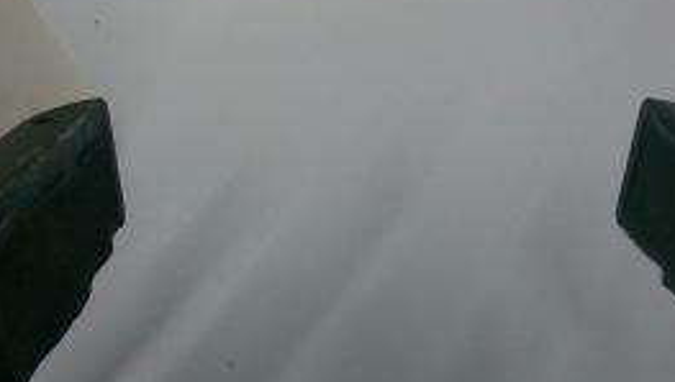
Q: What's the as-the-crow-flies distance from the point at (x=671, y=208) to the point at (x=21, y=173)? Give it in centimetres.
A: 9.1
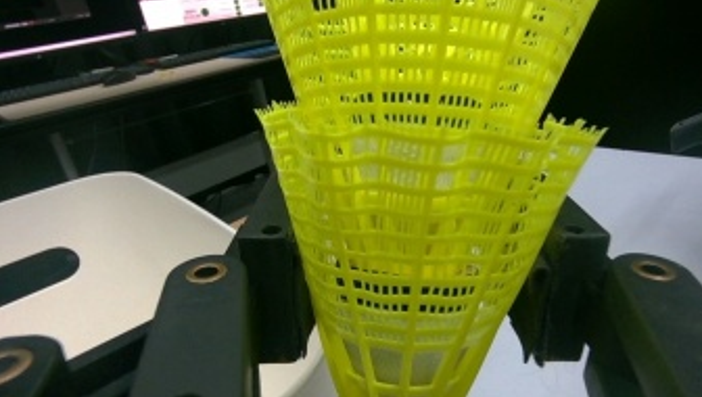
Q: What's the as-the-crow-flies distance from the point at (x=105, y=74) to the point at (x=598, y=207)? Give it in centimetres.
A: 144.7
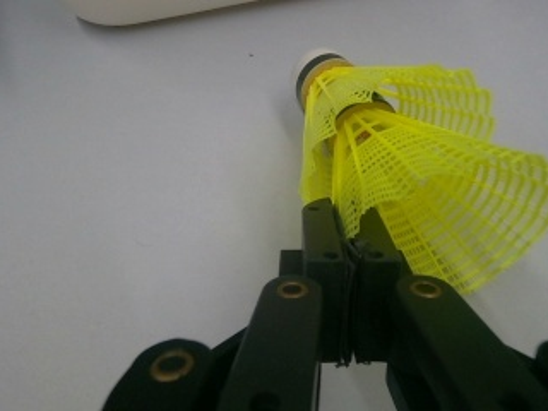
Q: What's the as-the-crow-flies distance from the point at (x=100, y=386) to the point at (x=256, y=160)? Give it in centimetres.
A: 9.2
